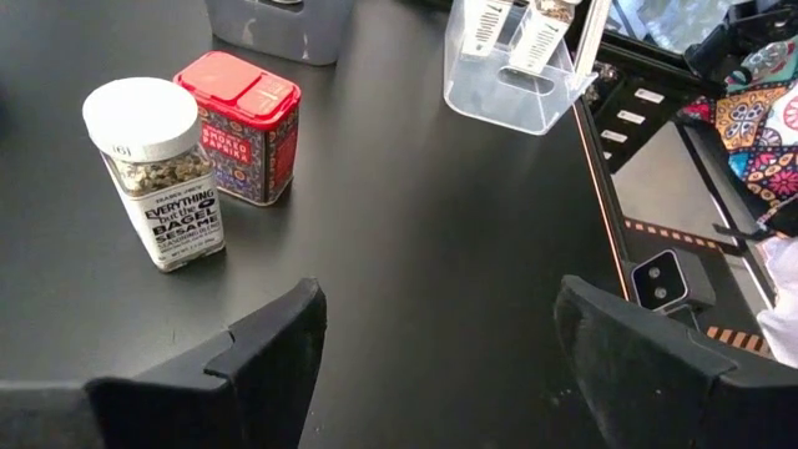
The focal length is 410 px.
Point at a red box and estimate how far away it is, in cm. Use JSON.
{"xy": [243, 125], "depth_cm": 23.7}
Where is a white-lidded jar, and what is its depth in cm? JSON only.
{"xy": [156, 170], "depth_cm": 18.6}
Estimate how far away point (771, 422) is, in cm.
5.0
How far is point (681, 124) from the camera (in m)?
2.291
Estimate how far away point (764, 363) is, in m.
0.062
